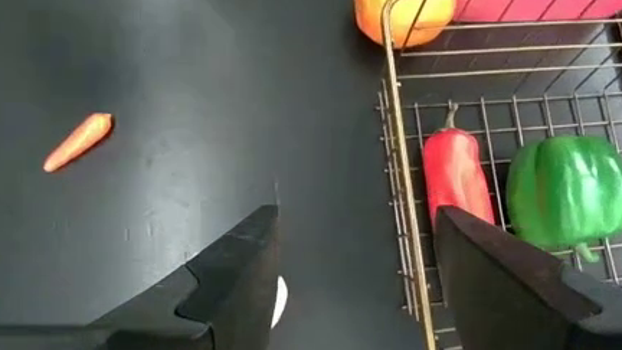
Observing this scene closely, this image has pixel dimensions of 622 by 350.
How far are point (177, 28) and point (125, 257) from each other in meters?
0.176

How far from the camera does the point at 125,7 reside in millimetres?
362

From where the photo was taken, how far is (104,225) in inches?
13.12

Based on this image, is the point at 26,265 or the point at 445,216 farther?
the point at 26,265

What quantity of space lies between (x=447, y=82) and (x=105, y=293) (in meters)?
0.300

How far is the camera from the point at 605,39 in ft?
1.324

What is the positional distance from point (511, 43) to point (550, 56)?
1.44 inches

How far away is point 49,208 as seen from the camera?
33.1 centimetres

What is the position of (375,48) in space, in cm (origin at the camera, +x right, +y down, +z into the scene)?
(5.3, -10.4, 37.9)

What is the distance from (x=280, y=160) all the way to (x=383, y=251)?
10.3cm

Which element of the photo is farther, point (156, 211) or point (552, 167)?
point (156, 211)

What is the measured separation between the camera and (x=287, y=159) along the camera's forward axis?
0.355m

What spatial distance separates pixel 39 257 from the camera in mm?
326

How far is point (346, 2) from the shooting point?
1.257 feet

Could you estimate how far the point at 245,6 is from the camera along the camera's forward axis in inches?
14.69

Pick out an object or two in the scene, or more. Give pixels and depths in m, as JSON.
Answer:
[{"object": "red pepper", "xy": [457, 176], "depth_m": 0.333}, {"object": "green pepper", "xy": [569, 189], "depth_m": 0.299}]

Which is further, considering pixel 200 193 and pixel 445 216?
pixel 200 193

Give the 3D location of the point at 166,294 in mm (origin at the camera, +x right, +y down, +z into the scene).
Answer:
(-20, 17, 67)
